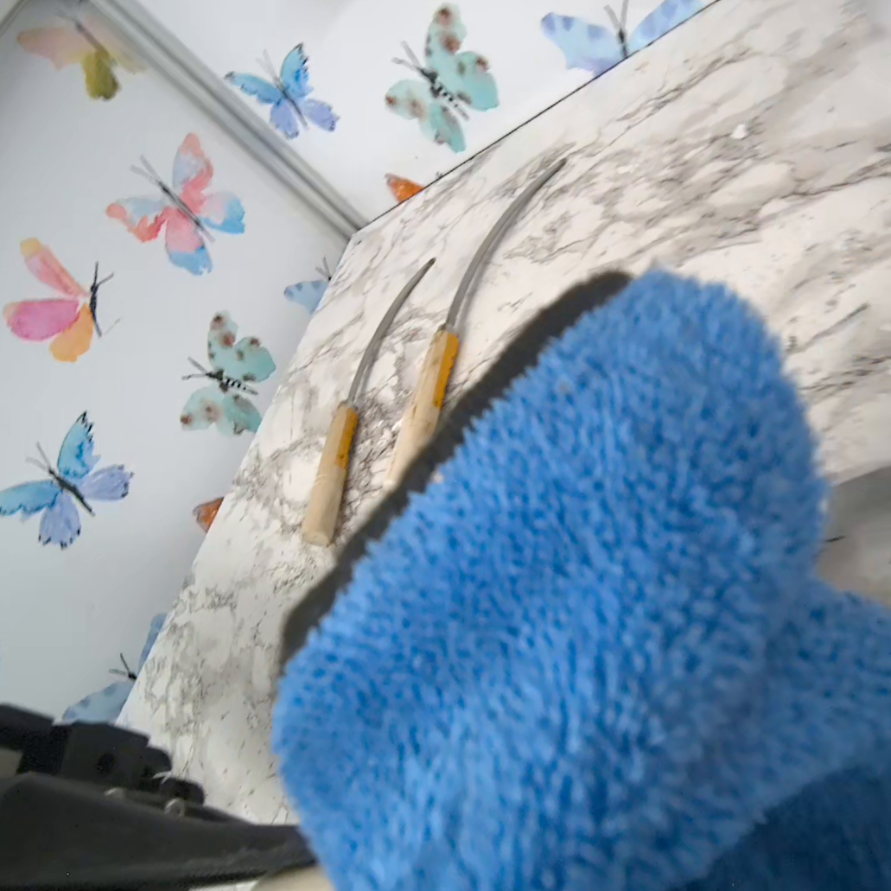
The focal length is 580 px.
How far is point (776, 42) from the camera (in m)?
0.343
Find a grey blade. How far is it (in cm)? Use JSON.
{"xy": [516, 208], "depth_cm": 48.1}
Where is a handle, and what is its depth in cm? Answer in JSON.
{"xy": [320, 522], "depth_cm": 45.1}
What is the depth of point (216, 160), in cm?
72.8
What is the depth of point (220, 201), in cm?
73.5
